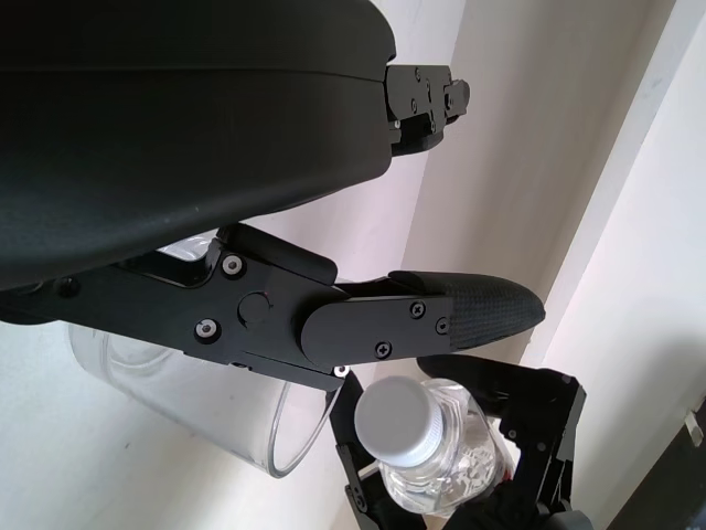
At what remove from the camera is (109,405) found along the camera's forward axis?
0.604 feet

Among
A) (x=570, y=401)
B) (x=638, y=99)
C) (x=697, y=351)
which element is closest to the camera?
(x=570, y=401)

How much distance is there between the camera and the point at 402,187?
45.2cm

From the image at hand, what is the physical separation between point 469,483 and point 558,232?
13.70 inches

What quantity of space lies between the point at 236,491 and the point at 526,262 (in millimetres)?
361

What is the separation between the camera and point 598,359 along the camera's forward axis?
1.583ft

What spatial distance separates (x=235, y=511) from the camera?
323mm

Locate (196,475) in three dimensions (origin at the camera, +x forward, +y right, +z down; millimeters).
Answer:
(259, -94, 128)

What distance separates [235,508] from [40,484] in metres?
0.188

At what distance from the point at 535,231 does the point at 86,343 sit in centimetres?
42.8

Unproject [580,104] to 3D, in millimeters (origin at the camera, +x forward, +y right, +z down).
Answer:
(414, 221, -153)

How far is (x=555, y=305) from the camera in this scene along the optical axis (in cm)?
41.2

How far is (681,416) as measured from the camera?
1.641 feet

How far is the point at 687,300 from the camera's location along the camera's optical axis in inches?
17.58

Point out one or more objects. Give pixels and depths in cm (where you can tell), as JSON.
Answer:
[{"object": "glass", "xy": [189, 396]}, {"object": "cap", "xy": [396, 421], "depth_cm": 15.1}]

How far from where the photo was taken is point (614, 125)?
1.212 ft

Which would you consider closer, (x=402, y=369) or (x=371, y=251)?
(x=371, y=251)

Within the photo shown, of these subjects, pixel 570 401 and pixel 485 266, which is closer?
pixel 570 401
